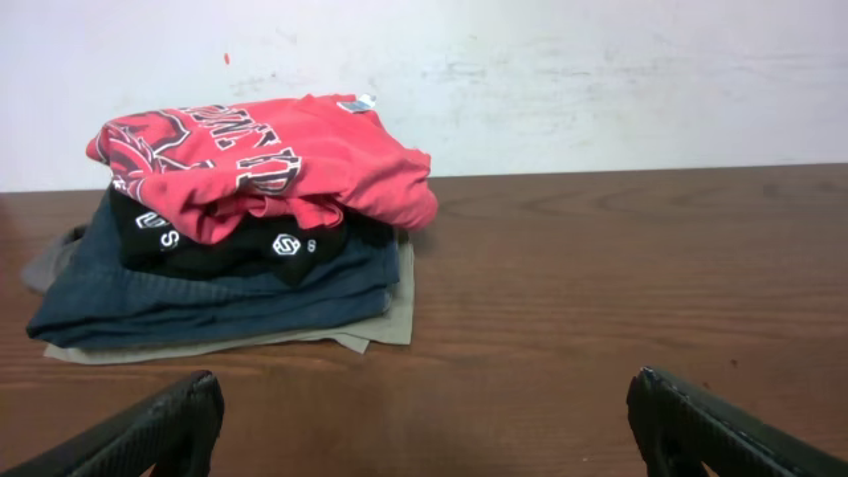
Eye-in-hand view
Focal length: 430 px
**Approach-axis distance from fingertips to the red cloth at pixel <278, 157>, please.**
Around 0.23 meters forward.

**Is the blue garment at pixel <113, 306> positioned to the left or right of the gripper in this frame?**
Looks like left.

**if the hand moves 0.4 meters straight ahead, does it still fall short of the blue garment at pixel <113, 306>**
No.

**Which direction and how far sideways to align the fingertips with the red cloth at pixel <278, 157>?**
Roughly 0.11 meters to the left for the red cloth at pixel <278, 157>.

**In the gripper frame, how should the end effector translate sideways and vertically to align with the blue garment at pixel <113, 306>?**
To line the gripper up with the blue garment at pixel <113, 306> in its own frame, it should move 0.21 meters to the left and 0.09 meters down.

